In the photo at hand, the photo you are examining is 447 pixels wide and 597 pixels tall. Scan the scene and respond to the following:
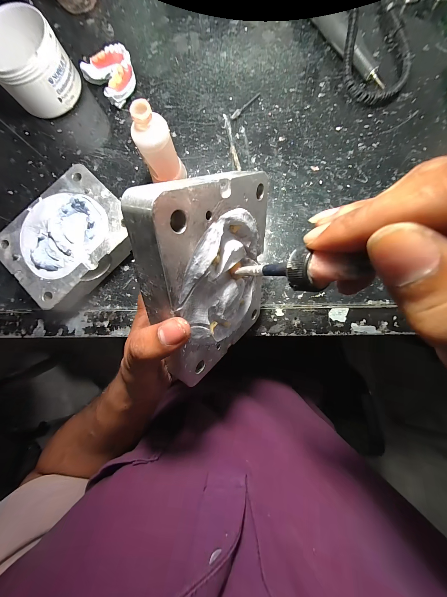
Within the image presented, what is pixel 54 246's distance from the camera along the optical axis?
243 mm

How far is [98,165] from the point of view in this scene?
11.40 inches

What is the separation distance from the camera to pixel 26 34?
0.258m

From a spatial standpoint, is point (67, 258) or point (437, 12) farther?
point (437, 12)

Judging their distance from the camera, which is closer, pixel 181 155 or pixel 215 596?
pixel 215 596

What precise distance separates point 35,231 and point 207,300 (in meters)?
0.232

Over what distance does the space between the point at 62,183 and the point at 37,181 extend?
0.276ft

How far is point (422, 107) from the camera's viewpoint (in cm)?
26.8

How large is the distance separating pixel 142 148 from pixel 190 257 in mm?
171

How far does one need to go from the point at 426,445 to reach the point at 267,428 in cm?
108.8

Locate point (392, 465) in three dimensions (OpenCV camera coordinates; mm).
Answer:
(724, 711, 936)

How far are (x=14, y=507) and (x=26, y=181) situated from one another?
378 mm

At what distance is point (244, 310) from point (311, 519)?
156mm

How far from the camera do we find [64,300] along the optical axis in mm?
239

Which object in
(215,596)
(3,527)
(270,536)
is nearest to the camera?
(215,596)

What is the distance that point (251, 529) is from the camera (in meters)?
0.147

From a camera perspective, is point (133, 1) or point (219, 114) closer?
point (219, 114)

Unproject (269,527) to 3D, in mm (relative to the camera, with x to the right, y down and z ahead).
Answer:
(31, 156, 149)

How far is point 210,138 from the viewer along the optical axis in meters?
0.284

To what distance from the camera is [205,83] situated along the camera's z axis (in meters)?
0.295

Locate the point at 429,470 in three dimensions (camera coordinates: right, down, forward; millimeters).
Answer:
(793, 662, 844)

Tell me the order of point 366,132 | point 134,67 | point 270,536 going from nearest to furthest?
point 270,536, point 366,132, point 134,67

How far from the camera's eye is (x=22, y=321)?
27.4cm
